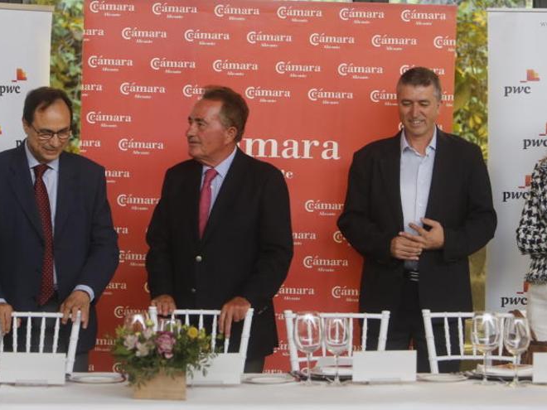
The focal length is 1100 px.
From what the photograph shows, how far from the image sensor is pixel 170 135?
5.75 metres

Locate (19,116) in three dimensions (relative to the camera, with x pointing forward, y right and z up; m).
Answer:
(5.70, -1.32, 0.46)

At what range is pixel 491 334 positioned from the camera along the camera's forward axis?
3.47 metres

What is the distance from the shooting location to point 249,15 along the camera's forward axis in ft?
19.0

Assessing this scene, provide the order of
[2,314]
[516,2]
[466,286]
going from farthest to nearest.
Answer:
[516,2] → [466,286] → [2,314]

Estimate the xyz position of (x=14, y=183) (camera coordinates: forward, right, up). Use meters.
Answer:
(4.70, -1.11, 0.09)

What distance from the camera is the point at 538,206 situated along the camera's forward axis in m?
5.08

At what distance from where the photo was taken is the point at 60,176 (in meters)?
4.77

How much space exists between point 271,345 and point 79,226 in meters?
0.98

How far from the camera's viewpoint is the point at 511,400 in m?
3.11

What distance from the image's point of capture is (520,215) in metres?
5.71

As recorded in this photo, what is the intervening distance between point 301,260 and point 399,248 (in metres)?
0.87

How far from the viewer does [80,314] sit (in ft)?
13.7

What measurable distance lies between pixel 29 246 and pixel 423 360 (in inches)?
72.5

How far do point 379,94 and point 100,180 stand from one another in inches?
66.5

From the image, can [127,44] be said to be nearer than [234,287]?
No

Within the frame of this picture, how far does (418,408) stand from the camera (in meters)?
2.96

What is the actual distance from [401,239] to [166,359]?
2.16 meters

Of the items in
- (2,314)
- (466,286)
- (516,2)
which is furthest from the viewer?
(516,2)

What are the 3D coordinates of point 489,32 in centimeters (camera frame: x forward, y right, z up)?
(583, 113, 90)

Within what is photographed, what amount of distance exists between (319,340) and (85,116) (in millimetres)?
2754

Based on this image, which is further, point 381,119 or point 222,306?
point 381,119
